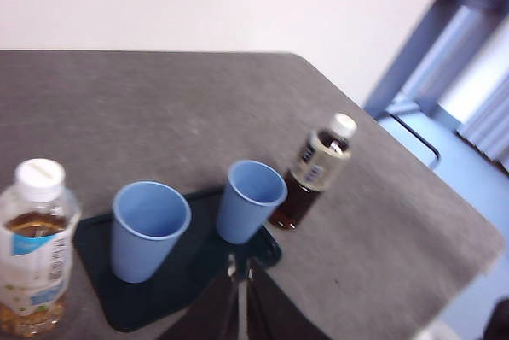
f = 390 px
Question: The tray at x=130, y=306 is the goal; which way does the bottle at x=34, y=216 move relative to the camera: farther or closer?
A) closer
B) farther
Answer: B

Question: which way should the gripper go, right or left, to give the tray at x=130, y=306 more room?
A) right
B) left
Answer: A

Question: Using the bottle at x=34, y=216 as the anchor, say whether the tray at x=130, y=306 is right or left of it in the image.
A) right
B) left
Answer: A

